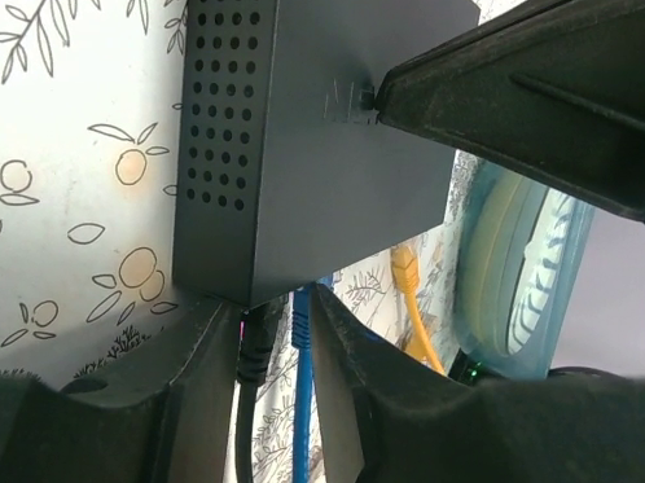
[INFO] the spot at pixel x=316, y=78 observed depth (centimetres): 12.2
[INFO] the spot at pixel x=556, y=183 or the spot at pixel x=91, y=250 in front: spot at pixel x=91, y=250
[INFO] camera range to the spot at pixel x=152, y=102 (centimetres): 11.0
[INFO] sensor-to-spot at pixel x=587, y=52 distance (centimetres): 13.5
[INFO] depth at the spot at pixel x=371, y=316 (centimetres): 26.7
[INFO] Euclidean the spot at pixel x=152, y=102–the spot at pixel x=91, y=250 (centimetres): 3.5
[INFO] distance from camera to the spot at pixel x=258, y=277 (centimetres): 11.9
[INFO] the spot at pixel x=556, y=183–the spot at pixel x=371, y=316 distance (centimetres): 13.6
